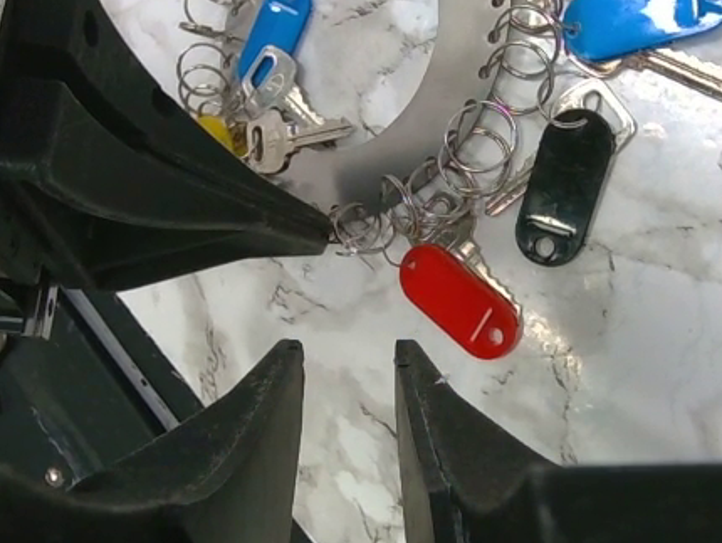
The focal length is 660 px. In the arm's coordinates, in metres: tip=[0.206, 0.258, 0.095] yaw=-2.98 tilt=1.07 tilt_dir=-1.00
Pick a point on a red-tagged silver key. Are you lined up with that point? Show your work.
Red-tagged silver key: at (462, 301)
Spot straight below the gripper: (498, 339)
Offset right in the image ≈ -0.012 m
Offset up in the image ≈ 0.012 m
Image right, in the arm's axes = (cos(yaw), sin(yaw)) = (cos(-2.98), sin(-2.98)) = (-0.987, -0.161)
Image up, in the arm's axes = (-sin(yaw), cos(yaw)) = (0.161, -0.987)
Move = offset right · image right + offset up · image up = -0.012 · (-0.987, -0.161) + 0.012 · (0.161, -0.987) = (0.014, -0.010) m
Target = tip + move = (0.206, 0.258) + (0.014, -0.010) = (0.220, 0.248) m
Length of the move = √(0.014² + (-0.010)²) = 0.017 m
Lined up (within 0.02 m)? 0.017 < 0.02, so yes
